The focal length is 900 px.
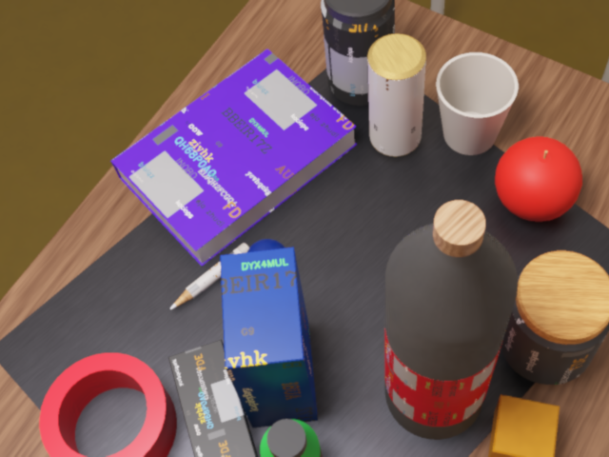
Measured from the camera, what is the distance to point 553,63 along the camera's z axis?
96.1 centimetres

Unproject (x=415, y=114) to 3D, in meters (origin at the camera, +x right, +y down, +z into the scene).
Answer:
(0.107, -0.110, 0.861)

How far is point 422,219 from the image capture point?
0.881 meters

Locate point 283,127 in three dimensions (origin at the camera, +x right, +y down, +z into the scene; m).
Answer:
(-0.022, -0.102, 0.907)

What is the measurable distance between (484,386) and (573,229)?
0.240 meters

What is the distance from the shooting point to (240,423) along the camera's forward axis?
0.759m

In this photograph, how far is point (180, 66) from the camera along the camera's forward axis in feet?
6.605

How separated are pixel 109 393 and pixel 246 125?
295 millimetres

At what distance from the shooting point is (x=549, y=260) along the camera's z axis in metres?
0.730

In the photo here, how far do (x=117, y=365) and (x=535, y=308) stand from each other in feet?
1.172

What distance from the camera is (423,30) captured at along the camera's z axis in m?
0.996

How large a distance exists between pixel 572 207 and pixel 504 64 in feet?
0.508

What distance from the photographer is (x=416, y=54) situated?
810 mm

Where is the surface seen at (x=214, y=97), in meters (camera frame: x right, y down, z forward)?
(-0.093, -0.135, 0.931)

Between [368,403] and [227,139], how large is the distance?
30.0 centimetres

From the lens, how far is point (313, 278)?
2.819 feet

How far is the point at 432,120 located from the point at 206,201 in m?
0.253

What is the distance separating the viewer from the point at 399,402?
2.404ft
